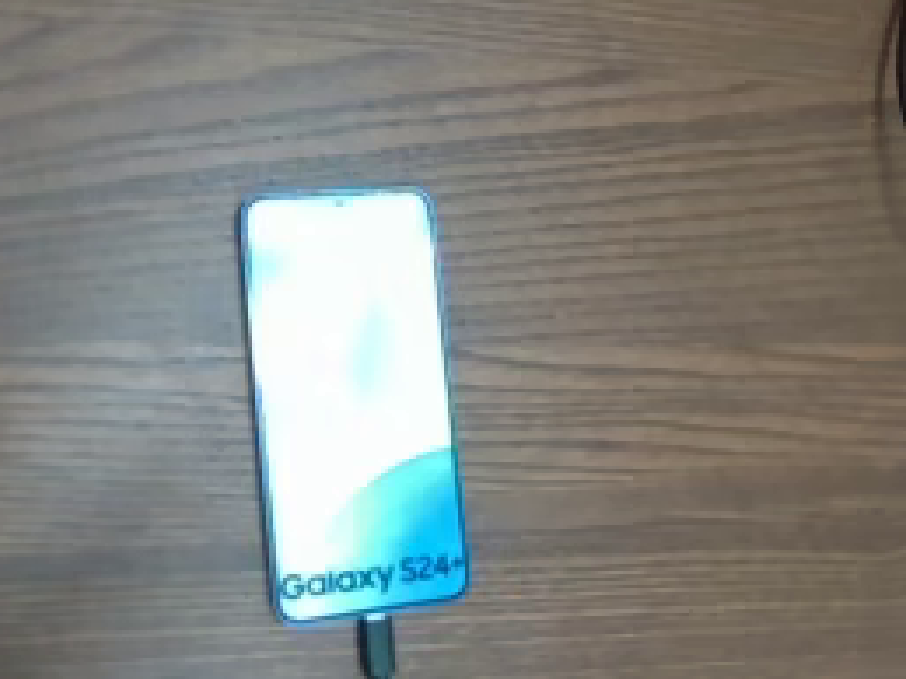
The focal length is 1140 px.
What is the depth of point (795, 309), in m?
0.504
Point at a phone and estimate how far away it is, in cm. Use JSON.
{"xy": [344, 243], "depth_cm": 43.4}
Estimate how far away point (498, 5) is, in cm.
47.9
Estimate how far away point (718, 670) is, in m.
0.469
